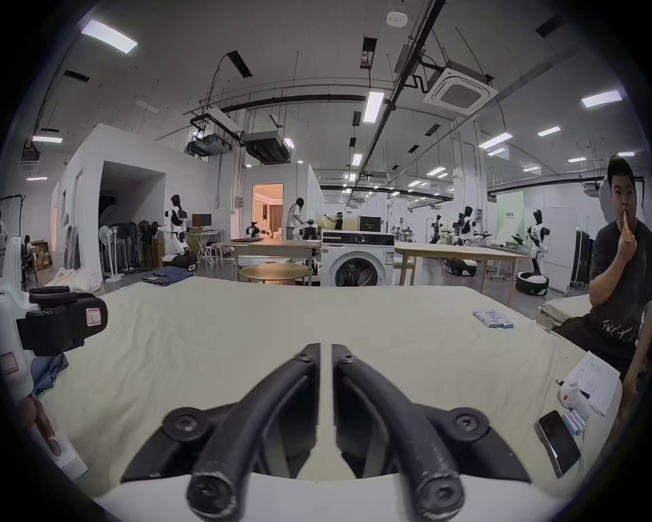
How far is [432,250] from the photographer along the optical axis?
143.6 centimetres

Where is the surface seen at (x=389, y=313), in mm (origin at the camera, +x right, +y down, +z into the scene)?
(237, 194, 677)

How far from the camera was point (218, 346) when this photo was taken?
1.356 ft

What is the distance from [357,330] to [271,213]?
6588 millimetres

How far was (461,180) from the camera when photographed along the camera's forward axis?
510.8 cm

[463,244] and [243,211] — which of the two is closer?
[463,244]

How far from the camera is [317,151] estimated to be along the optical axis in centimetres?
824.5

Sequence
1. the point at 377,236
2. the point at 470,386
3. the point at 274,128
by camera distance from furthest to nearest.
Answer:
the point at 274,128, the point at 377,236, the point at 470,386

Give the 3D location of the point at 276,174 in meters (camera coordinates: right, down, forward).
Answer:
(-1.687, -2.920, 6.004)

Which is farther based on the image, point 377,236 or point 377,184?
point 377,184

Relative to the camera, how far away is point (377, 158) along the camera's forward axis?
8.297 meters

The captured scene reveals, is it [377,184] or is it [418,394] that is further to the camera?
[377,184]

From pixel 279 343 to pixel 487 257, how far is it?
192.9 centimetres

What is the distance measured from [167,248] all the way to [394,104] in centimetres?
624.4

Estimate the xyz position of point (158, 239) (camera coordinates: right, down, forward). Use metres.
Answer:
(-4.034, -0.511, 3.485)

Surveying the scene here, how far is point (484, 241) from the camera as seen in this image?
11.472ft

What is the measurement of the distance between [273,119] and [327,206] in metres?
4.381

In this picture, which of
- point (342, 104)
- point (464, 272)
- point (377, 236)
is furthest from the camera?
point (342, 104)

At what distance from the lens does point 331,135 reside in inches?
291.18

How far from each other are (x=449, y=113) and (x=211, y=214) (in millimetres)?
8723

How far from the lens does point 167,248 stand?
12.562 feet

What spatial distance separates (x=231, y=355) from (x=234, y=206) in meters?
6.329

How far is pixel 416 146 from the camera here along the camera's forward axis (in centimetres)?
757.7
